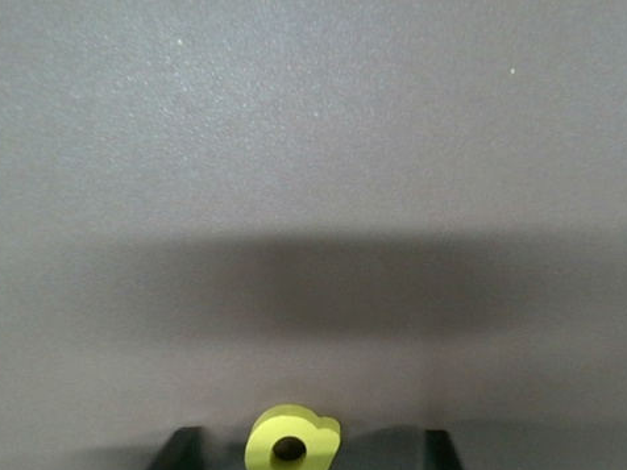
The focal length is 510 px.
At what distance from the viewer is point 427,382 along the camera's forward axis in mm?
151

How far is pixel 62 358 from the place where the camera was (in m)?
0.149

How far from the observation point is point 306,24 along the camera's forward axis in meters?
0.140

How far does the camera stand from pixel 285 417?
0.146 m

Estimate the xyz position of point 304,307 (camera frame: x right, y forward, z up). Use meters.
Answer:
(-0.002, 0.148, -0.021)

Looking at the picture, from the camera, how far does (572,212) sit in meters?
0.146

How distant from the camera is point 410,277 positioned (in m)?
0.148

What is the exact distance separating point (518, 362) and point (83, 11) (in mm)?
157

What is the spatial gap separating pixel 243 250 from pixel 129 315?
37 millimetres

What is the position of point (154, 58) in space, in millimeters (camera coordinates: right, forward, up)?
(-42, 140, 47)

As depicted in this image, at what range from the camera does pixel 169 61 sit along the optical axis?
0.141 metres

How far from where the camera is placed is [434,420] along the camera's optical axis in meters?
0.153

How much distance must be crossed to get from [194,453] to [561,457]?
0.115m

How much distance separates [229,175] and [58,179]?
0.152ft

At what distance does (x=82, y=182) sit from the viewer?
0.471ft

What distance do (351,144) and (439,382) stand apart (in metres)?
0.076

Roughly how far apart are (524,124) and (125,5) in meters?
0.113

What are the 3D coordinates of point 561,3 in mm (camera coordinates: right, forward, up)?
(69, 140, 64)
